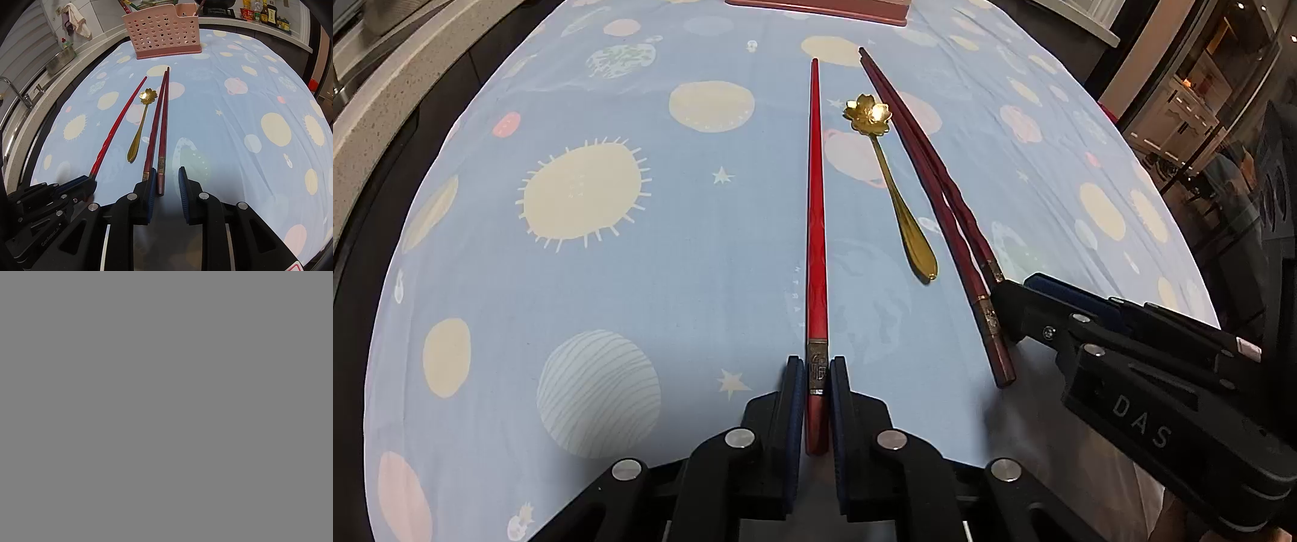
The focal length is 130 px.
Determine the distance from the point at [240, 143] to the dark red chopsticks at [161, 133]. Round it.
=> 0.09 m.
Quick one: depth of the dark red chopsticks at [161, 133]? Round it.
=> 0.16 m.
Along the viewing direction, how far away is the point at [93, 175]? Round it.
=> 0.14 m.
